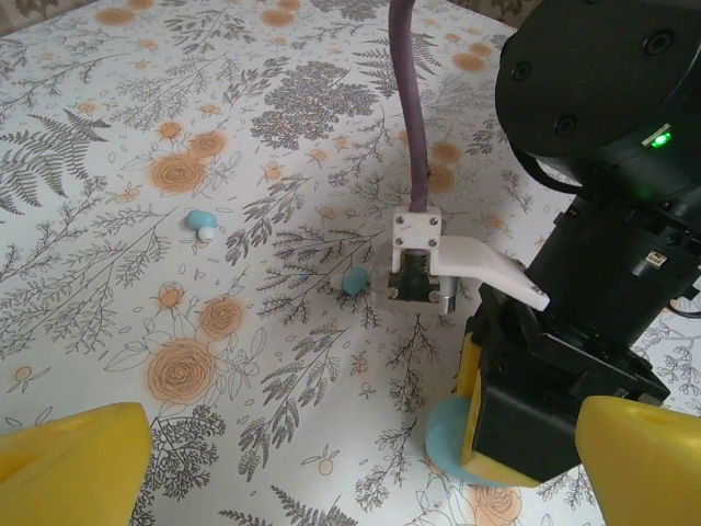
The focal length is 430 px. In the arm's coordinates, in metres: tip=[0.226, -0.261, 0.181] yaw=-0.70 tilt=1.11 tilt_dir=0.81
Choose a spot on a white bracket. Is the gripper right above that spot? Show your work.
White bracket: at (461, 263)
Going straight down, the gripper lands at: (326, 518)
Gap right in the picture ≈ 0.049 m
Gap up in the picture ≈ 0.080 m
Picture right, in the arm's axes = (cos(yaw), sin(yaw)) = (cos(-0.70), sin(-0.70)) = (0.765, -0.644)
Picture up, in the arm's axes = (-sin(yaw), cos(yaw)) = (0.644, 0.765)
Move = gap right × picture right + gap up × picture up = 0.049 × (0.765, -0.644) + 0.080 × (0.644, 0.765) = (0.089, 0.030) m
New position = tip + move = (0.226, -0.261) + (0.089, 0.030) = (0.315, -0.231) m
Length of the move = √(0.089² + 0.030²) = 0.094 m
Lined up (within 0.02 m)? 0.094 ≥ 0.02, so no
